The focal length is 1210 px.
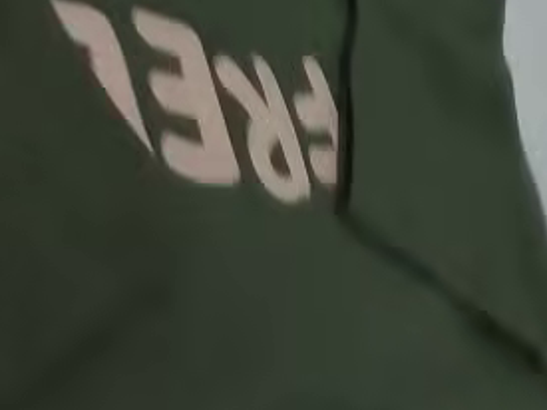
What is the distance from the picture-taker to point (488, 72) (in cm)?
52.5

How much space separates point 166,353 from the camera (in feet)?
0.997

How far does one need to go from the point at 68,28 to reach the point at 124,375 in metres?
0.096

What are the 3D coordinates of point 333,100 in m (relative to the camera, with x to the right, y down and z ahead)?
(0.021, -0.038, 0.434)

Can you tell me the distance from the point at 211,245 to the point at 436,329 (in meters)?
0.125

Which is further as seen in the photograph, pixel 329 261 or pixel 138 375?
pixel 329 261

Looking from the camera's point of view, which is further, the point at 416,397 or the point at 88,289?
the point at 416,397

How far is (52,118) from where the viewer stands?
0.992 ft

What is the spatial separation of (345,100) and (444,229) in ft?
0.220

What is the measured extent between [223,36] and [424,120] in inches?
5.13

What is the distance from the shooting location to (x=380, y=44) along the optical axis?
482mm

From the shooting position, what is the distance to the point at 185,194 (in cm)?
33.7

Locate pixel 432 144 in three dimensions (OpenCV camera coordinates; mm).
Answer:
(64, -25, 488)

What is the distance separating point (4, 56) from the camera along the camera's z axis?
297mm

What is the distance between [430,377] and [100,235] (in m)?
0.158

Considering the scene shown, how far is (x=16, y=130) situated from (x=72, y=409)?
0.225 ft

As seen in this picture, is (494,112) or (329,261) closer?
(329,261)

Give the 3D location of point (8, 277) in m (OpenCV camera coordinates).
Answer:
(-0.058, 0.016, 0.268)

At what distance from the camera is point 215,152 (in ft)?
1.174

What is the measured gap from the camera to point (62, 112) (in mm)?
307

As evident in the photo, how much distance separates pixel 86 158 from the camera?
0.307 meters

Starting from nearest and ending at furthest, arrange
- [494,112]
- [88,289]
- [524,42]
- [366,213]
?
[88,289] → [366,213] → [494,112] → [524,42]

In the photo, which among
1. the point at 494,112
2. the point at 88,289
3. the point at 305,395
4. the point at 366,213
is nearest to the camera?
the point at 88,289
